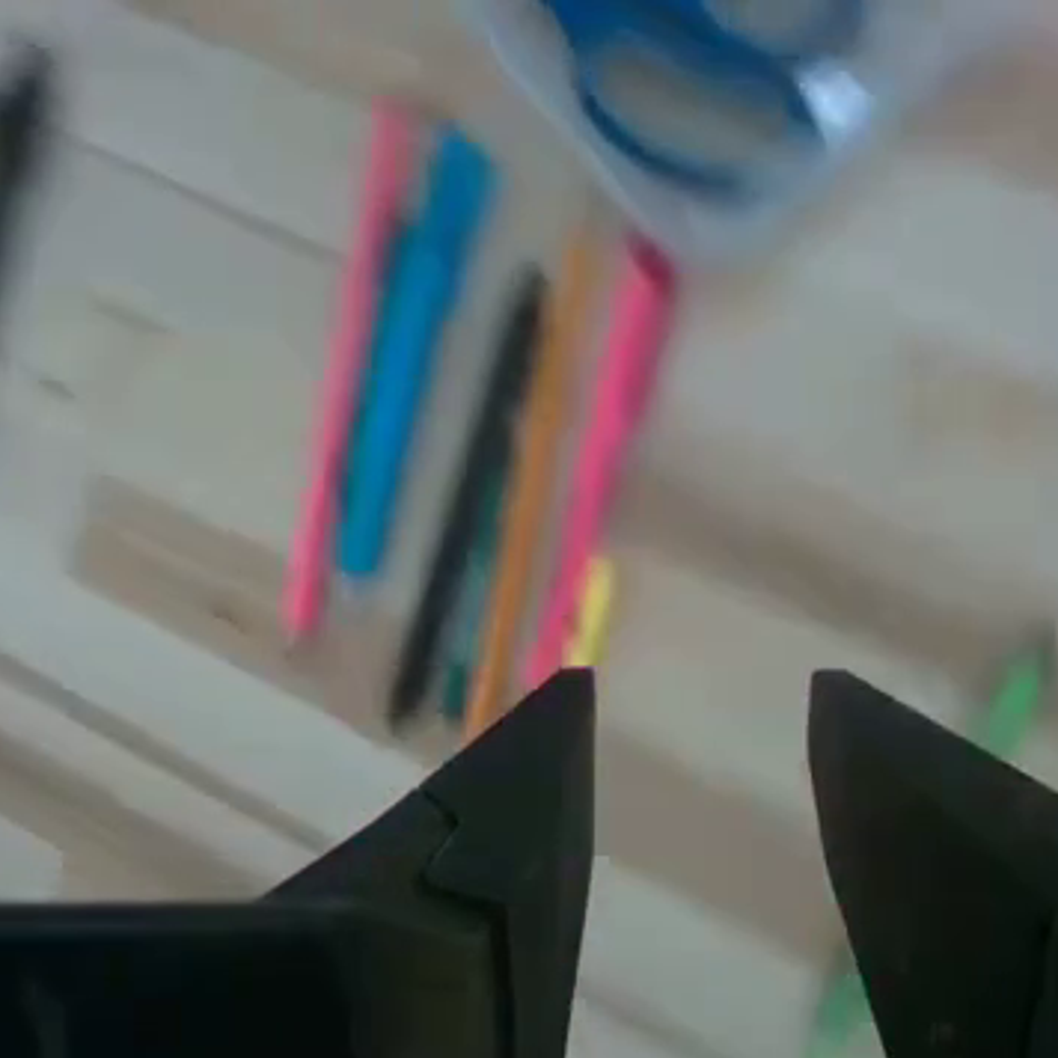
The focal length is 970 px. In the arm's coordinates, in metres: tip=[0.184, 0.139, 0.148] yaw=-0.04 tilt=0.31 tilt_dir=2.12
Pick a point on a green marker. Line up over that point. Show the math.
Green marker: at (1011, 705)
Where the gripper would land: (752, 546)
Offset right in the picture ≈ 0.072 m
Offset up in the picture ≈ -0.041 m
Picture right, in the arm's axes = (cos(yaw), sin(yaw)) = (cos(-0.04), sin(-0.04)) = (0.999, -0.040)
Picture up, in the arm's axes = (-sin(yaw), cos(yaw)) = (0.040, 0.999)
Move = offset right · picture right + offset up · picture up = 0.072 · (0.999, -0.040) + (-0.041) · (0.040, 0.999) = (0.070, -0.044) m
New position = tip + move = (0.184, 0.139) + (0.070, -0.044) = (0.254, 0.095) m
Length of the move = √(0.070² + (-0.044)²) = 0.083 m
Lined up to begin with (within 0.02 m)? 0.083 ≥ 0.02, so no
